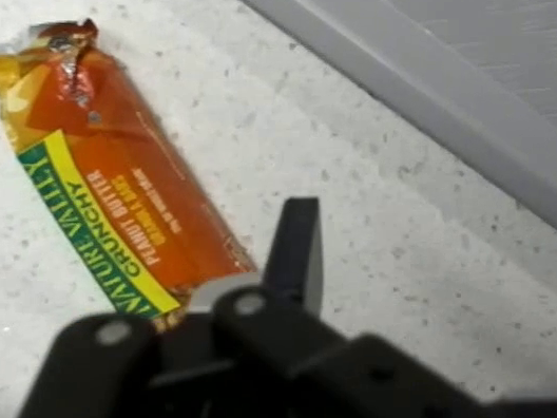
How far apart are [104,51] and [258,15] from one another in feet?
0.18

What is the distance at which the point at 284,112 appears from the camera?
0.24 m

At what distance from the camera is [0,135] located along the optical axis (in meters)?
0.28

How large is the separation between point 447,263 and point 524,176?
4.8 cm

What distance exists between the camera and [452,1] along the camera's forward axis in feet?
0.70

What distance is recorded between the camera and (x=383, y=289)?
0.26m

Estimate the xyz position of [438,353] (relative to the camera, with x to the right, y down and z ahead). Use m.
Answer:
(0.055, 0.049, 0.262)

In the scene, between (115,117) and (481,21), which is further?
(115,117)

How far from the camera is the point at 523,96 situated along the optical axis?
0.712ft

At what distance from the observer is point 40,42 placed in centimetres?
23.9

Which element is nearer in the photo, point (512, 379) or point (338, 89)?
point (338, 89)

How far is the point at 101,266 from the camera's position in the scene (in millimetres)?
259

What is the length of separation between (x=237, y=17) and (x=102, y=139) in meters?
0.06

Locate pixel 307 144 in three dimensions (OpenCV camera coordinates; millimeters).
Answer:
(10, -21, 247)

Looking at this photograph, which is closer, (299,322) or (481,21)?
(299,322)

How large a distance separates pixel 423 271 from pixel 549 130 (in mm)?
64

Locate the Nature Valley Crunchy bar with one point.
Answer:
(123, 188)

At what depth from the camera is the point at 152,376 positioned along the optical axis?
11.0 centimetres
